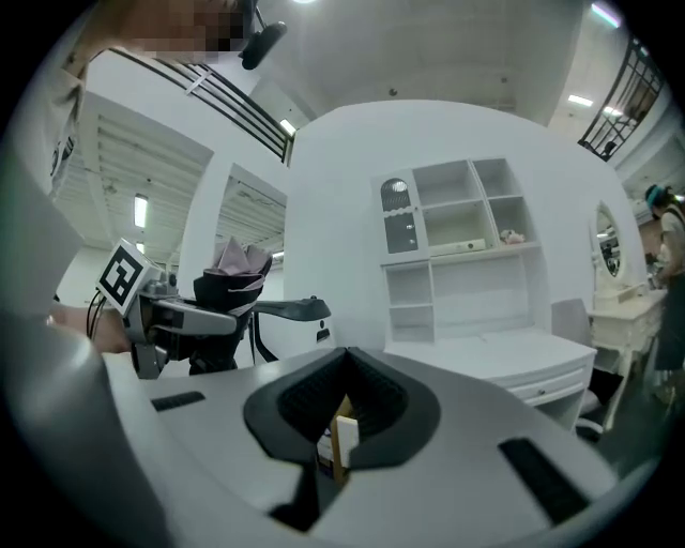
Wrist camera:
Input: What's the extra depth of point x=367, y=195 beyond point x=468, y=191?
Output: about 46.2cm
Input: Can you measure point x=367, y=195 to point x=430, y=215?
Output: about 63.4cm
Input: what is distance of point x=261, y=373 to the camera
Output: about 6.3cm
